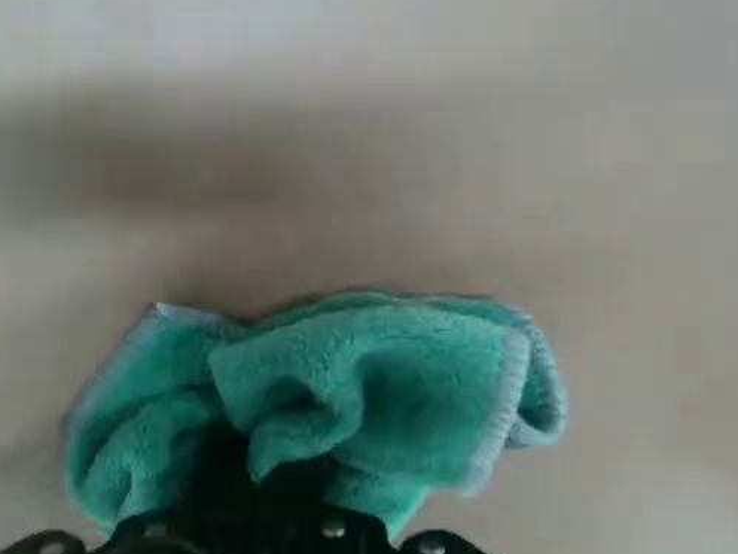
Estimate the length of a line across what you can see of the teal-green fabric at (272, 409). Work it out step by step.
Real span ≈ 13.7 cm
Endpoints: (77, 405), (565, 417)
Span in the image = sqrt((565 - 77)^2 + (417 - 405)^2) = 488 px
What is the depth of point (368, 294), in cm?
15.2
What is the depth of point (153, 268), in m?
0.147
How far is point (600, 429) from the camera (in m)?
0.196
